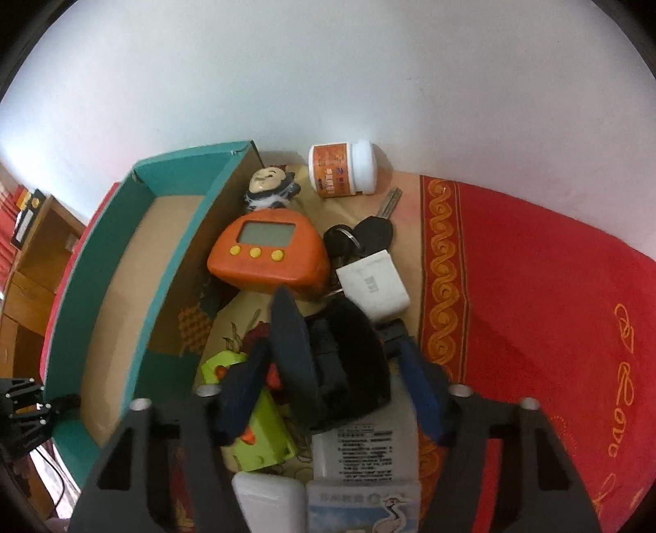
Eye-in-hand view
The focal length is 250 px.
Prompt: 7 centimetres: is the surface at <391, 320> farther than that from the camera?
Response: Yes.

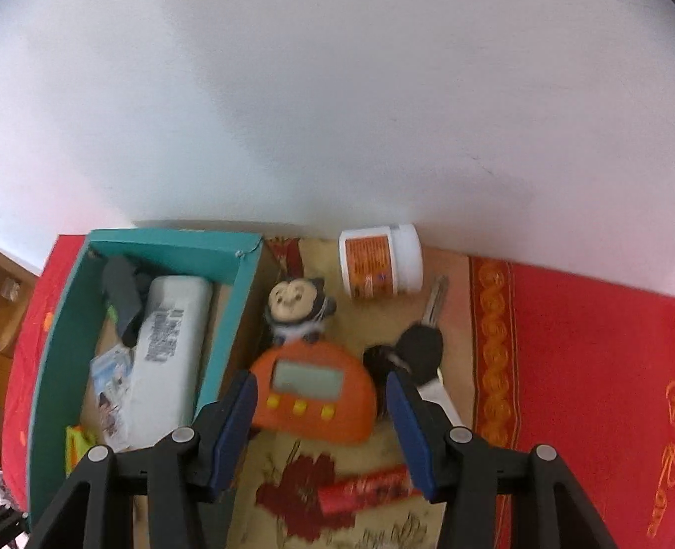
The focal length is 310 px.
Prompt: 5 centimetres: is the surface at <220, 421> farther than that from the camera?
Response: Yes.

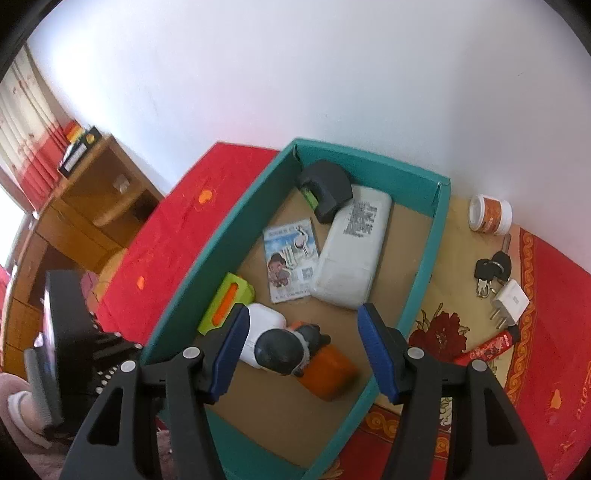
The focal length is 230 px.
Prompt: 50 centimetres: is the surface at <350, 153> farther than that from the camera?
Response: No.

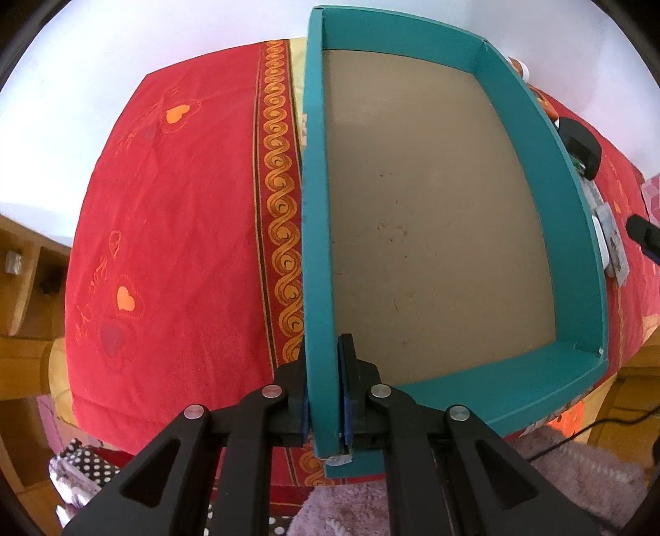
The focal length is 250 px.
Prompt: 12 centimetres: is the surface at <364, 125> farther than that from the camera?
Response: Yes.

